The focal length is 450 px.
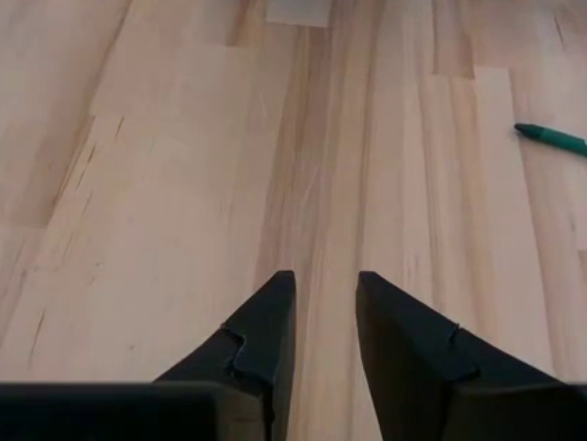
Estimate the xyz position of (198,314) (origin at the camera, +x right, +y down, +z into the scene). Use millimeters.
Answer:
(-45, 44, 213)

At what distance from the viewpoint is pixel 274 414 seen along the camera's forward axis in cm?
7.3

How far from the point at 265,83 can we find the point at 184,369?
0.773 ft

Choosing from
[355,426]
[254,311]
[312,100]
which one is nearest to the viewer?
[254,311]

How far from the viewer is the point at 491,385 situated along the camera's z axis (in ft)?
0.197

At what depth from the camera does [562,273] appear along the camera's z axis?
23.0 centimetres

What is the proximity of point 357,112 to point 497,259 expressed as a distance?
0.372ft

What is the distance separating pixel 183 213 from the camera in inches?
9.24

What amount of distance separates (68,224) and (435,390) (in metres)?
0.214

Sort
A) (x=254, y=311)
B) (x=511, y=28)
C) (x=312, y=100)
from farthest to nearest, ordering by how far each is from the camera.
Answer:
(x=511, y=28) → (x=312, y=100) → (x=254, y=311)

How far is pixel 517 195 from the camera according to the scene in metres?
0.248

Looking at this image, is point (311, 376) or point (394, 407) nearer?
point (394, 407)

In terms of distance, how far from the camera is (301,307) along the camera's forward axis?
0.217m

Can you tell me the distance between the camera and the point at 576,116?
274 millimetres

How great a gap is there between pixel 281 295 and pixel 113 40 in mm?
259

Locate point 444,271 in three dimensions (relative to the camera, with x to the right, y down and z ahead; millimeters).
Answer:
(76, 26, 228)

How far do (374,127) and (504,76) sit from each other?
9.7cm

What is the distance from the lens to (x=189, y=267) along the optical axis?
0.730 ft

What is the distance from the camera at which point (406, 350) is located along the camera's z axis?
7.8cm

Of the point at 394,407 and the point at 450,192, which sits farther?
the point at 450,192

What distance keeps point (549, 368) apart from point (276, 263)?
137 mm

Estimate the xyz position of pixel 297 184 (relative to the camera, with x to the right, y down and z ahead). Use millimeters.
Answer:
(2, -20, 245)

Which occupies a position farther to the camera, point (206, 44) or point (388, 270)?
point (206, 44)
